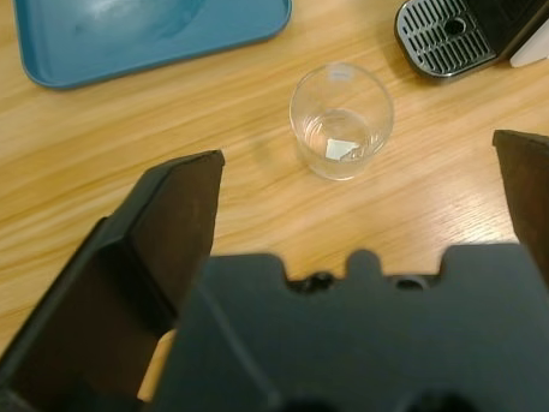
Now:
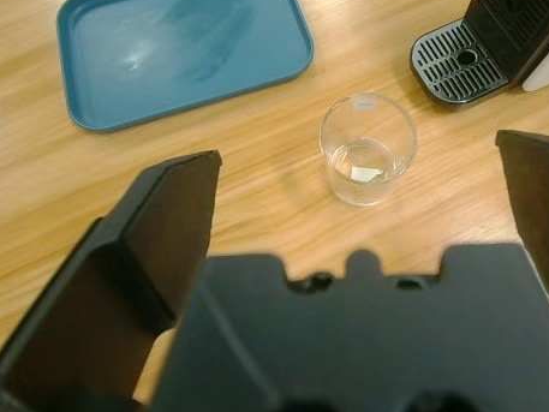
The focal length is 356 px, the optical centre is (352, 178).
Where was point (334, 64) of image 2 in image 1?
[314, 25]
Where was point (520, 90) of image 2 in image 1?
[507, 66]
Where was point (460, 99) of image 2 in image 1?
[445, 72]
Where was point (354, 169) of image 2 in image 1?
[330, 142]
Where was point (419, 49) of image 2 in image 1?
[405, 15]
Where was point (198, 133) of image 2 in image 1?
[165, 95]
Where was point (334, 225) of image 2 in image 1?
[307, 198]
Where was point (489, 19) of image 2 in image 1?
out of view
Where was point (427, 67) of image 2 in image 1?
[412, 36]
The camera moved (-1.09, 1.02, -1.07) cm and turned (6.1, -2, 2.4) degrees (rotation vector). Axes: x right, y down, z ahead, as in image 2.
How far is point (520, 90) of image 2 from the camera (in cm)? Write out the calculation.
Match in image 1: (507, 66)
Lens distortion: small
Corrected for the turn = (507, 66) rotated by (-6.1, 2, -2.4) degrees = (513, 99)
Parallax in y = 99 - 90 = 9 px, too small to triangulate
Estimated depth ≈ 36.6 cm
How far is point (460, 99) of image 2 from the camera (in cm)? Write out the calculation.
Match in image 1: (445, 72)
Lens distortion: small
Corrected for the turn = (445, 72) rotated by (-6.1, 2, -2.4) degrees = (452, 107)
Parallax in x = 452 - 460 = -8 px, too small to triangulate
Estimated depth ≈ 33.5 cm
